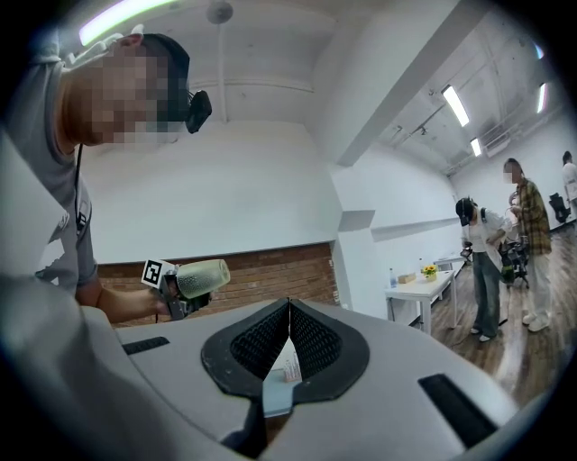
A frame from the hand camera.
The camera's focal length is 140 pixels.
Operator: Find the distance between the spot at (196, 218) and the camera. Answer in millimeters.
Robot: Around 1036 mm
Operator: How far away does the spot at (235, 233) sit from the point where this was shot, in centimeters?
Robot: Around 107.5 cm
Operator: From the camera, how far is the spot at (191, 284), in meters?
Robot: Around 0.249 m
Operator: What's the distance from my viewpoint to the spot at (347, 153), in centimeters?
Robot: Around 110.1 cm
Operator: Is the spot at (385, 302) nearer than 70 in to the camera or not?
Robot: Yes
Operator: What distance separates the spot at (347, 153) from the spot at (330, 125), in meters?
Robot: Around 0.396 m
